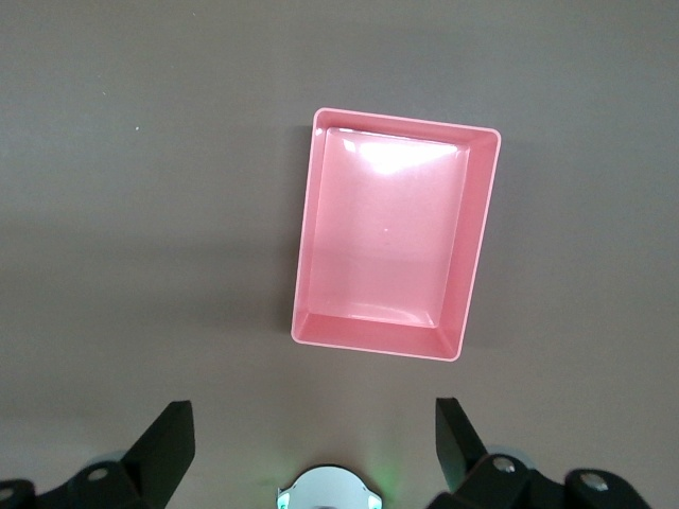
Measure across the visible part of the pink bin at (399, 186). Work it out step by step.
Real size ~ 32.6 cm
Edges: (379, 351), (408, 119)
Apparent size = sqrt((408 - 379)**2 + (351 - 119)**2) = 234 px
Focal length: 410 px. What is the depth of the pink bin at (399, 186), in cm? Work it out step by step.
Depth = focal length * real size / apparent size = 410 * 32.6 / 234 = 57.1 cm
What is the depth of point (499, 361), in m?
0.685
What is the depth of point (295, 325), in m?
0.587
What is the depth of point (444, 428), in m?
0.137
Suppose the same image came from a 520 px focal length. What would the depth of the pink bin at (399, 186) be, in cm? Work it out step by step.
Depth = focal length * real size / apparent size = 520 * 32.6 / 234 = 72.4 cm
